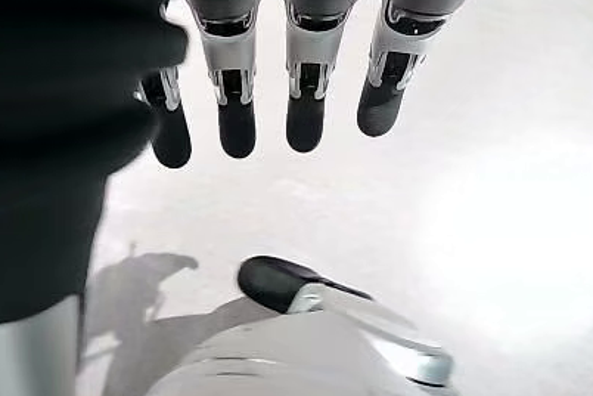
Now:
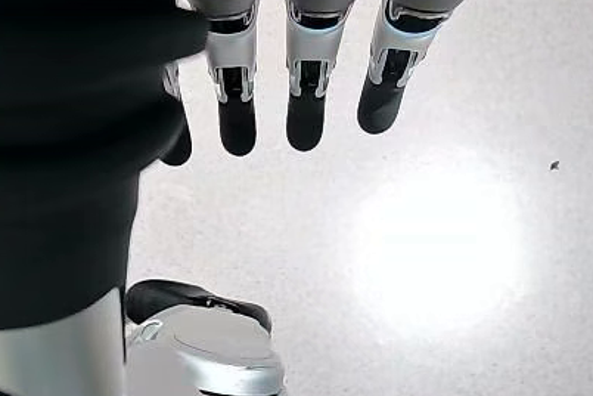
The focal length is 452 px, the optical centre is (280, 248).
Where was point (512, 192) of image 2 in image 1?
out of view
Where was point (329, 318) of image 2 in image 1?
[446, 322]
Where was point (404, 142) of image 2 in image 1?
[558, 144]
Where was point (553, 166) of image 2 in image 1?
out of view
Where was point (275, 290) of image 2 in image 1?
[392, 285]
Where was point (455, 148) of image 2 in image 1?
out of view
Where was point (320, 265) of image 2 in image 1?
[444, 266]
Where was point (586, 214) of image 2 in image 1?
out of view
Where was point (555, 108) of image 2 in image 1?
out of view
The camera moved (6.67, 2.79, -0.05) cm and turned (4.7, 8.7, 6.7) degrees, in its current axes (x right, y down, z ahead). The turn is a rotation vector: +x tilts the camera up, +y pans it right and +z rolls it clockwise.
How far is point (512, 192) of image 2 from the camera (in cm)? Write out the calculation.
Same point in image 1: out of view, so can't triangulate
Depth by eye ≈ 57.8 cm
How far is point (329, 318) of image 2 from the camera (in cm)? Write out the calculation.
Same point in image 1: (446, 322)
Lens distortion: small
Without the rotation = (446, 322) rotated by (-4.7, -8.7, -6.7) degrees = (383, 341)
Parallax in x = 383 - 329 = 54 px
Pixels from centre = 383 - 280 = 103 px
Depth = (focal length * move right - pixels from centre * move ahead) / parallax = (452 * 6.67 - 103 * (-0.05)) / 54 = (3014.84 - (-5.15)) / 54 = 3019.99 / 54 = 55.9 cm
